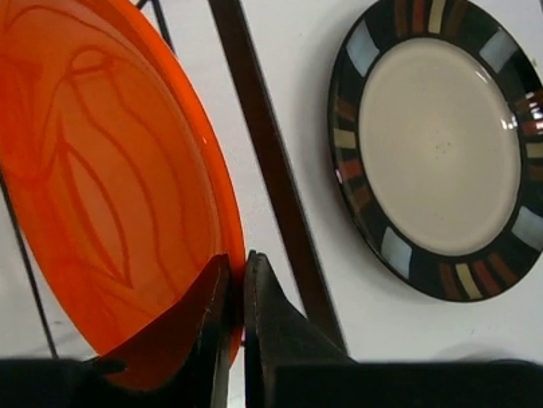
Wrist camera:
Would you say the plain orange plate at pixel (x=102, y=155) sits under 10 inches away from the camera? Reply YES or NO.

YES

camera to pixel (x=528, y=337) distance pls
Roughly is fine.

17 inches

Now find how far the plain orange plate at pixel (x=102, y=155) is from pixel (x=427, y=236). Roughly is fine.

10 inches

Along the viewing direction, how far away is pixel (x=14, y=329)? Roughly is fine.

10 inches

